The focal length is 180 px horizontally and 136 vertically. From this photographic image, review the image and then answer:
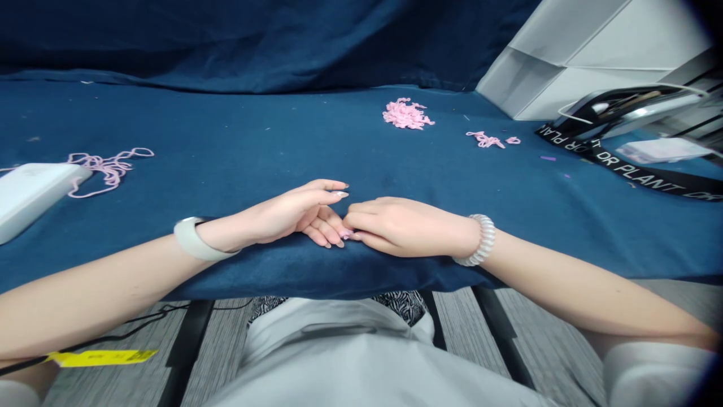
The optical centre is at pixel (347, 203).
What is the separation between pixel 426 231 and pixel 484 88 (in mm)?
697

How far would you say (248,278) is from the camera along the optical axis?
187mm

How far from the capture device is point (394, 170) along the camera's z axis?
1.004 ft

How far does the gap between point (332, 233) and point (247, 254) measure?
0.10 meters

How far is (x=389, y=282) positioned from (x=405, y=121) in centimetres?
42.2

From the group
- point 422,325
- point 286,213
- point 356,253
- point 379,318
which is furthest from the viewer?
point 422,325

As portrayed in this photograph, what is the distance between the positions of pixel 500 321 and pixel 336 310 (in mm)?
272

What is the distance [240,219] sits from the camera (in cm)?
14.9

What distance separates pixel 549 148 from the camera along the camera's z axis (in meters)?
0.37

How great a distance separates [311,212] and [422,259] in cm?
14.4

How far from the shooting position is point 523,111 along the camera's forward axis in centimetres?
42.8

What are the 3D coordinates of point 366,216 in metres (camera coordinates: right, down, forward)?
(0.019, 0.017, 0.176)

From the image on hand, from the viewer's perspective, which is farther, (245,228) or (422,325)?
(422,325)

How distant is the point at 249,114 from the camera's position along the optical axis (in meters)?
0.40

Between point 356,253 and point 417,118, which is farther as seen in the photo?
point 417,118

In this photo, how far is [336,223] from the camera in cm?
20.6

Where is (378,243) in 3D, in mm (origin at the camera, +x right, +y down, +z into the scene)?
(32, 55, 181)

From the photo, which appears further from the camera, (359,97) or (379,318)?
(359,97)

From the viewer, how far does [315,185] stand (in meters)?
0.20

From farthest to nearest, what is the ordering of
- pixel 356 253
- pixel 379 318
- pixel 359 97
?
pixel 359 97 > pixel 379 318 > pixel 356 253

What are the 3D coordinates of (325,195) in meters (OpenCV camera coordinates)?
(-0.019, -0.008, 0.159)

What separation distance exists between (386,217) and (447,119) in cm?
44.0

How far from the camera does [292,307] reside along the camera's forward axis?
12.06 inches
